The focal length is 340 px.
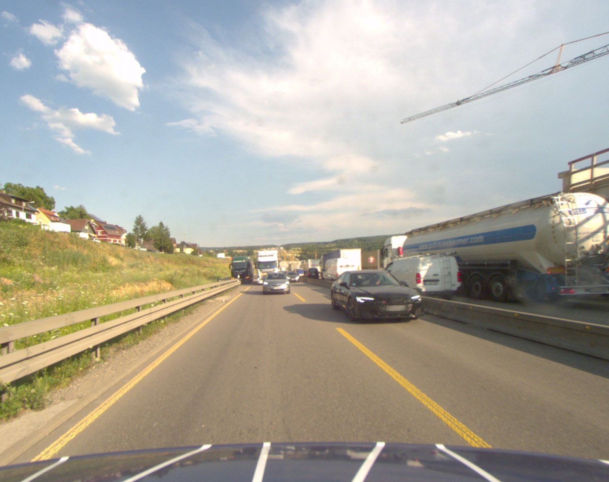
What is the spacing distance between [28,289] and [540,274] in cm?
2153

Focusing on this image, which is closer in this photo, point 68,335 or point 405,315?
point 68,335

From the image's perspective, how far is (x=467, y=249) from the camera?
1578 cm

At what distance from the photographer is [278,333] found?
8.51 meters

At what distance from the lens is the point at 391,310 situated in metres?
9.90

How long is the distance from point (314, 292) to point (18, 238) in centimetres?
2878

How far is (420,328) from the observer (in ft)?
30.0

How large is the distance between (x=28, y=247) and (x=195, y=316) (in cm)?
2936

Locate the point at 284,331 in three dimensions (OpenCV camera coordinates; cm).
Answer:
(-56, 243, 877)

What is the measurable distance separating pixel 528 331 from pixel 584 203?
6655 mm

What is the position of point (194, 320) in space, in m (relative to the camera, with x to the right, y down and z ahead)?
(-3.77, 2.72, 10.89)

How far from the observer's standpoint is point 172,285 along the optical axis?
2603cm

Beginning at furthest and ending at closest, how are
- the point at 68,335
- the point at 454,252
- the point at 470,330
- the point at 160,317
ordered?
1. the point at 454,252
2. the point at 470,330
3. the point at 160,317
4. the point at 68,335

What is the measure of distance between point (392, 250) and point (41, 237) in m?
35.7

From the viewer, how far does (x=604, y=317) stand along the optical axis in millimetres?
10595

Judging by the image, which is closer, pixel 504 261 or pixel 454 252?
pixel 504 261

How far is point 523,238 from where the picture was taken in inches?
495

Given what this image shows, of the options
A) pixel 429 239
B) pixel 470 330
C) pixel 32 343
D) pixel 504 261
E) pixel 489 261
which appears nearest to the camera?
pixel 32 343

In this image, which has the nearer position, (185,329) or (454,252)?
(185,329)

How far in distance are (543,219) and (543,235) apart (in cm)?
56

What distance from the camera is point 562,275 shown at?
1158 cm

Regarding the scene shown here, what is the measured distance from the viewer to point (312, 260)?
2865 inches

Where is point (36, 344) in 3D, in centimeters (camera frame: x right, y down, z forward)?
(-346, 132, 386)
